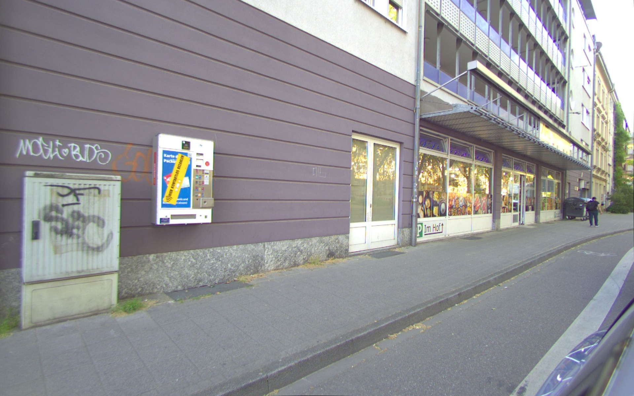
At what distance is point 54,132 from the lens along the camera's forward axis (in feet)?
10.9

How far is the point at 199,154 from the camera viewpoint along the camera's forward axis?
4105 mm

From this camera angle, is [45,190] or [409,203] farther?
[409,203]

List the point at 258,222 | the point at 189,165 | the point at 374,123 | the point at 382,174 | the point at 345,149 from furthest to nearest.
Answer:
the point at 382,174 → the point at 374,123 → the point at 345,149 → the point at 258,222 → the point at 189,165

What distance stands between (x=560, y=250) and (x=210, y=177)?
9.69 m

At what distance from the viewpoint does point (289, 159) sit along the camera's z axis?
17.9 ft

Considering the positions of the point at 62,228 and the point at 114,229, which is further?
the point at 114,229

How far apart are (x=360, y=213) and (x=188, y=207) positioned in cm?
395

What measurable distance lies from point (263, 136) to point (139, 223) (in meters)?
2.13

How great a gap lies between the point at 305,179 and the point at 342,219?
120 centimetres

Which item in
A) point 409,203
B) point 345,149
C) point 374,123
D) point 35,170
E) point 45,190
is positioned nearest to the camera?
point 45,190

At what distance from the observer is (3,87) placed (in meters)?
3.05

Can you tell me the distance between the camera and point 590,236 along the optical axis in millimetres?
12013

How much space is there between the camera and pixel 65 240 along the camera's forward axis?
10.3ft

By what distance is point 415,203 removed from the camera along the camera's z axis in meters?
8.12

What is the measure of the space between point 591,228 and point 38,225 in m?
19.3

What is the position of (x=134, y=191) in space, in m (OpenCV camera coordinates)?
(-2.10, -0.03, 3.85)

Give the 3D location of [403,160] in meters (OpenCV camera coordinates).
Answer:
(2.19, -0.78, 7.94)

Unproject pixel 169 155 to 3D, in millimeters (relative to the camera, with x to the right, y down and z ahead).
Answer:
(-1685, -438, 3850)

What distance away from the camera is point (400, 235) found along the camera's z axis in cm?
798

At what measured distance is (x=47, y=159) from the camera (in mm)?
3289

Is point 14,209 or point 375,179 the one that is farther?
point 375,179

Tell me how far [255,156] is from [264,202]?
0.69 meters
